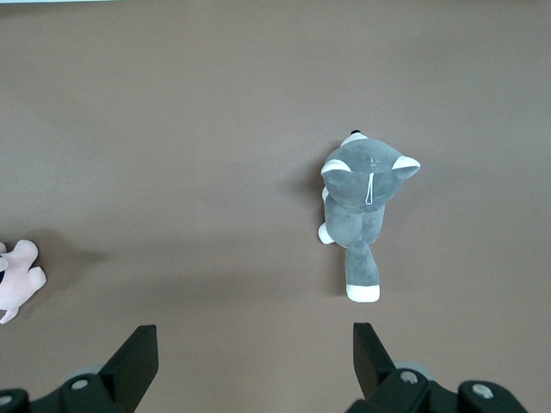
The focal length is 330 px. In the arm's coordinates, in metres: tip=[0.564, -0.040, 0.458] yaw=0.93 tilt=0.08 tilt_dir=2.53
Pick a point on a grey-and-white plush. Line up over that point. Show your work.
Grey-and-white plush: at (366, 171)
Spot straight below the gripper: (270, 231)
Offset right in the picture ~ 0.137 m
Offset up in the picture ~ 0.099 m
Picture right, in the arm's axes = (cos(yaw), sin(yaw)) = (cos(0.93), sin(0.93)) = (0.598, 0.802)
Picture up, in the arm's axes = (-sin(yaw), cos(yaw)) = (-0.802, 0.598)
Move = offset right * picture right + offset up * picture up = 0.137 * (0.598, 0.802) + 0.099 * (-0.802, 0.598) = (0.003, 0.169) m
Goal = tip + move = (0.564, -0.040) + (0.003, 0.169) = (0.567, 0.129) m
Distance to move = sqrt(0.003**2 + 0.169**2) = 0.169 m
Lined up to begin with (within 0.02 m)? 0.169 >= 0.02, so no
